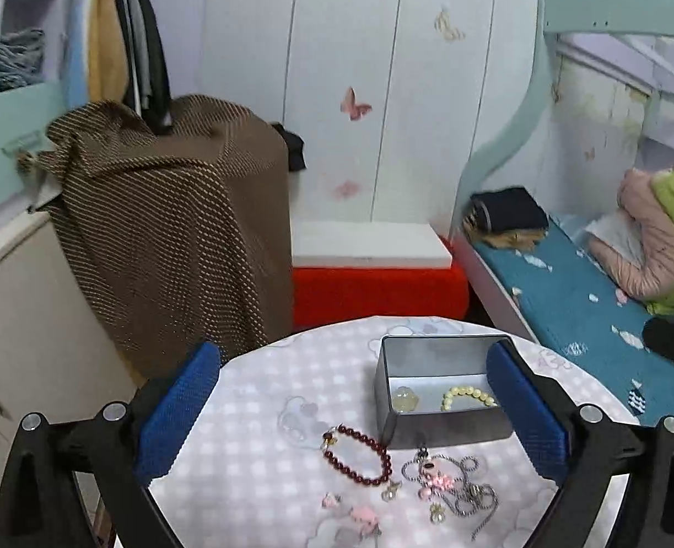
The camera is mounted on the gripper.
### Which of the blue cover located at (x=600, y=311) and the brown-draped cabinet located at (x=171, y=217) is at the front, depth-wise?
the brown-draped cabinet

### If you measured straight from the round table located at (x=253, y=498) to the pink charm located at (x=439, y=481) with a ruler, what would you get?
0.161 m

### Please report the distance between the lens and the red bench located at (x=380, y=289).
1.215 m

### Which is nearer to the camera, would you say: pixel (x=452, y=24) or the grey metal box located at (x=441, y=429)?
the grey metal box located at (x=441, y=429)

